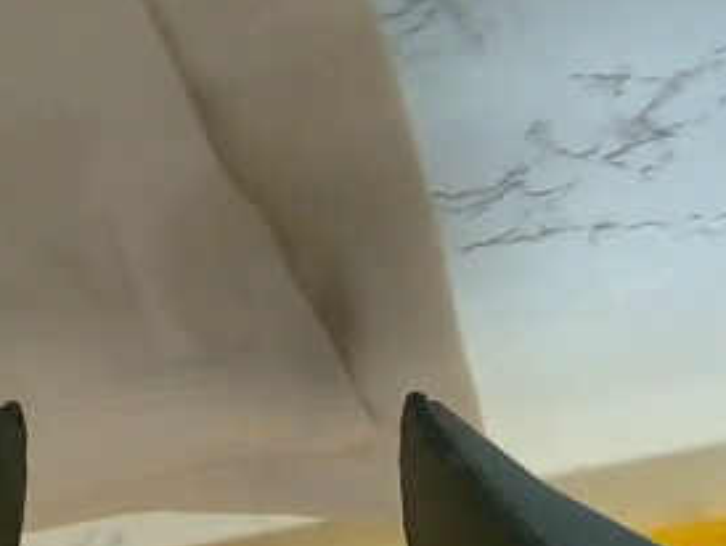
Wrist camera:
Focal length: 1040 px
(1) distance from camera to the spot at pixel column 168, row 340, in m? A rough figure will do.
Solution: 0.18
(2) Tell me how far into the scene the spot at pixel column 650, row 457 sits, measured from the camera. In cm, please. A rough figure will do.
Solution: 21
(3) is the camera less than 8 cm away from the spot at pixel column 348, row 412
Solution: Nope
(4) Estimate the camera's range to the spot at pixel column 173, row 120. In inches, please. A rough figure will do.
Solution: 6
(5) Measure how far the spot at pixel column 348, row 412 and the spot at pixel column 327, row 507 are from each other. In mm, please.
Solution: 27
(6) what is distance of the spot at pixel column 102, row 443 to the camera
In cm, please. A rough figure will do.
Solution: 19
